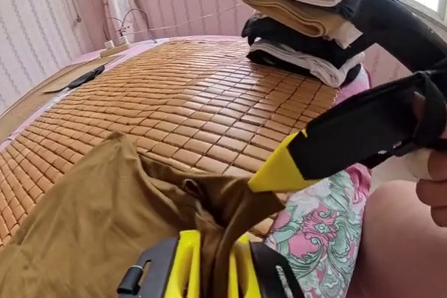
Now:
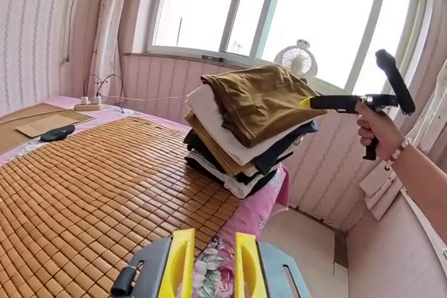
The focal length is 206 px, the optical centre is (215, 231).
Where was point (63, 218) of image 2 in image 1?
[102, 140]
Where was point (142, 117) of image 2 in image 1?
[180, 40]
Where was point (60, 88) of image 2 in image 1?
[80, 47]
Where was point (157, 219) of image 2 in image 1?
[233, 112]
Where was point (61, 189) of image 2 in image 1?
[97, 115]
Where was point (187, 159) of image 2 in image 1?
[251, 56]
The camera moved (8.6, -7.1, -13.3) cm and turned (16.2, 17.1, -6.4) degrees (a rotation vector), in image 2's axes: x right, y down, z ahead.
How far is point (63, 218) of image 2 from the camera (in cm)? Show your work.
Match in image 1: (102, 140)
Lens distortion: too large to triangulate
Depth ≈ 40.7 cm
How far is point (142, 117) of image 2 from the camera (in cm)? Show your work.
Match in image 1: (180, 40)
Lens distortion: too large to triangulate
Depth ≈ 98.3 cm
